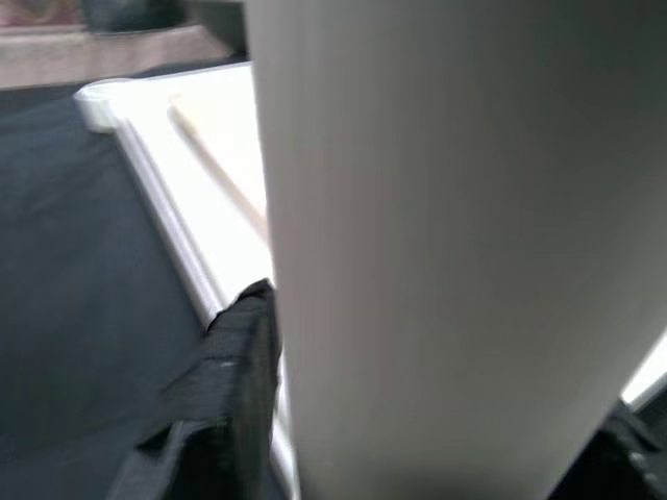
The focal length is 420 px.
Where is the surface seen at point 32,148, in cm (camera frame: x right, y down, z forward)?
(-23.1, -7.5, 32.4)

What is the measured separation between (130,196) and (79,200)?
0.032 m

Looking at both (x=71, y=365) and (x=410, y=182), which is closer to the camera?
(x=410, y=182)

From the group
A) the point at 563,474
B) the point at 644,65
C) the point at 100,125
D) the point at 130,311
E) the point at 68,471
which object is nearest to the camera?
the point at 644,65

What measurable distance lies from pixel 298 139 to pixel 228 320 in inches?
1.77

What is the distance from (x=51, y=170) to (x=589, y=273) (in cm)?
34.6

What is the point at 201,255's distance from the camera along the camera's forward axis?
218 millimetres

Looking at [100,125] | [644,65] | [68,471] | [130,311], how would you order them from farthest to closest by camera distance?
[100,125] > [130,311] > [68,471] > [644,65]

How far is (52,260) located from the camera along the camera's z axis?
22.3cm

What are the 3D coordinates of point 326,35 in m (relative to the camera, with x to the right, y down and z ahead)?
(-0.001, -0.018, 0.036)

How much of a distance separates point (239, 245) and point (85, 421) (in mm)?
102

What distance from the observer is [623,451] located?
5.8 centimetres

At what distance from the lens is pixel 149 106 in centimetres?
35.2

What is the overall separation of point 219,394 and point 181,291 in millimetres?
154

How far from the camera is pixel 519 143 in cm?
3.5

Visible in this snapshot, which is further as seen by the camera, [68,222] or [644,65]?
[68,222]

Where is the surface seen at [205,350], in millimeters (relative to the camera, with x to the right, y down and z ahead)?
(-21, 17, 69)

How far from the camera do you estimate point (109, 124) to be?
0.344 meters

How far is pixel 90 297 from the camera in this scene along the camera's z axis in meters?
0.201

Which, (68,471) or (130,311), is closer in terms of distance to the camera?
(68,471)

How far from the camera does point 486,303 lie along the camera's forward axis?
43 mm

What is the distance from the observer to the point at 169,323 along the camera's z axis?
0.625 feet
